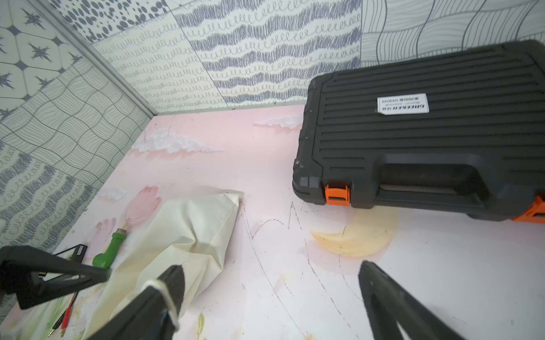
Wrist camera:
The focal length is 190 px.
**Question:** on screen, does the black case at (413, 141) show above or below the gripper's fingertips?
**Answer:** above

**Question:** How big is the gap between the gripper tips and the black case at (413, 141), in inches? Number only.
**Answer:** 11.3

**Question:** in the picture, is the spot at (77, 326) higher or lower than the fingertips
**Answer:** lower

